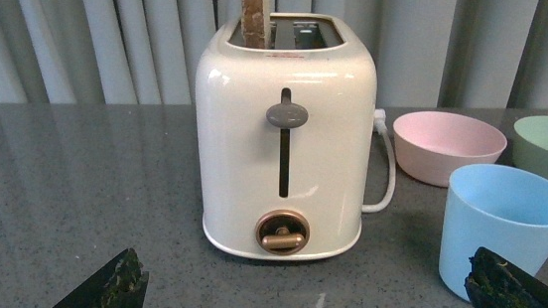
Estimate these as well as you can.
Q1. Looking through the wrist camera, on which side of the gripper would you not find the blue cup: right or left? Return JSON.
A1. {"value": "left"}

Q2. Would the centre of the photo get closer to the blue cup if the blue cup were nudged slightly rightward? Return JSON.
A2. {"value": "no"}

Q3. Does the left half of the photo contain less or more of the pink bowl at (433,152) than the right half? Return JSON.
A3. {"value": "less"}

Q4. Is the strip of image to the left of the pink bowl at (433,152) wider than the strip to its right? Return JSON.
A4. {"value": "yes"}

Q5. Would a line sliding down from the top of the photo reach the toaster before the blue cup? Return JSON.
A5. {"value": "yes"}

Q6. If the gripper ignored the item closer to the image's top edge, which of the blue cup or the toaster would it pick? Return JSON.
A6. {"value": "the blue cup"}

